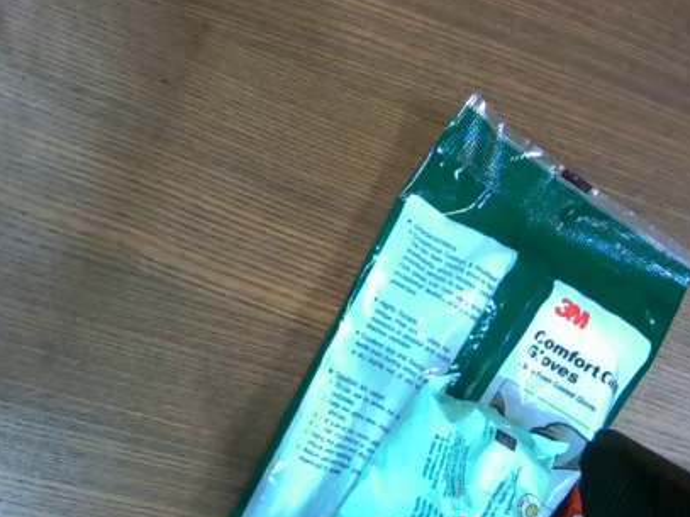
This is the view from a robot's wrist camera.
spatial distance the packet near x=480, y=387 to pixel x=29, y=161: 20.5 cm.
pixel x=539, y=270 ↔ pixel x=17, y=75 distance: 22.5 cm.
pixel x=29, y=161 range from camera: 20.7 cm.
